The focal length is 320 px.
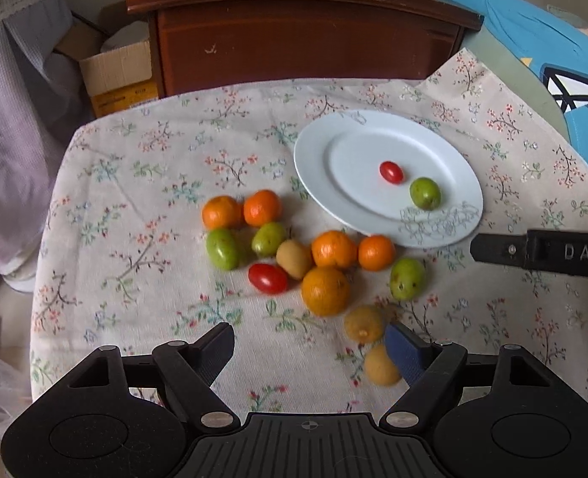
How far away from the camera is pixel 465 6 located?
35.2 centimetres

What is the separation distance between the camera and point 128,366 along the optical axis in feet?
0.277

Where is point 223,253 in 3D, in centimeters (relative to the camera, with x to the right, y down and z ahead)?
(-5.1, 1.0, 22.3)

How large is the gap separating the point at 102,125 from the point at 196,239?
9.25 inches

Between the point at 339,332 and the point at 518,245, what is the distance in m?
0.131

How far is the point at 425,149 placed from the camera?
34.5 centimetres

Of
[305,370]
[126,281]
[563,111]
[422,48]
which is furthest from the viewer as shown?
[422,48]

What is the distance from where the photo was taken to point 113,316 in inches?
7.97

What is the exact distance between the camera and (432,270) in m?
0.249

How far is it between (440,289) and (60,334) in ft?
1.006

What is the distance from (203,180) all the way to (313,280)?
154mm

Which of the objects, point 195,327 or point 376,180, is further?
point 376,180

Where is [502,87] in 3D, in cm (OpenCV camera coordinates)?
(29.2, -22.2, 34.1)

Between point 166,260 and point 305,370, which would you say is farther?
point 166,260

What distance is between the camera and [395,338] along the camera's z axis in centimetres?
12.4

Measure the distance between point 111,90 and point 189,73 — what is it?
0.673ft

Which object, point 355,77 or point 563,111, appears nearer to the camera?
point 563,111

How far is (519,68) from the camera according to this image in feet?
1.015

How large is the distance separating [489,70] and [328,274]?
1.372 ft

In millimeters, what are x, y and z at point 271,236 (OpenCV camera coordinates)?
(-17, -2, 234)

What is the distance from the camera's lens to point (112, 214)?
10.26 inches

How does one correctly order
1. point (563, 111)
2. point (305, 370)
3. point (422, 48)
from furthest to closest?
point (422, 48) → point (563, 111) → point (305, 370)

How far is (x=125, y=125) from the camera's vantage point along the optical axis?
1.106ft
